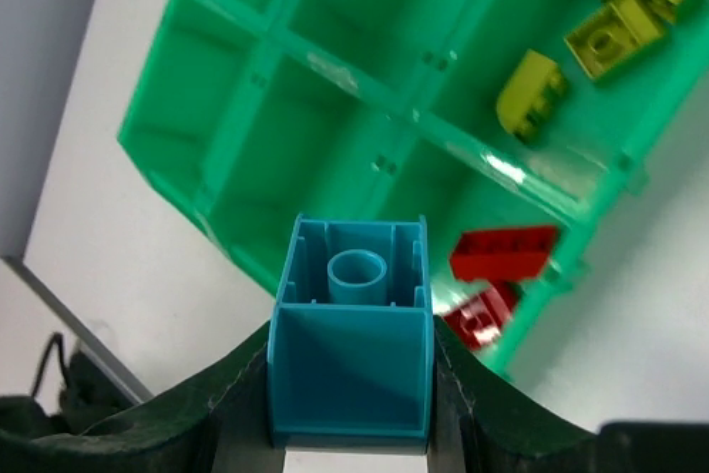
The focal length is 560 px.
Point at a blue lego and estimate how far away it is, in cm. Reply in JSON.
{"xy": [349, 355], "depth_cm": 12.5}
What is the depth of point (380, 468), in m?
0.425
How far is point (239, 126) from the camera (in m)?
0.390
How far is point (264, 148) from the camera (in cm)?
40.8
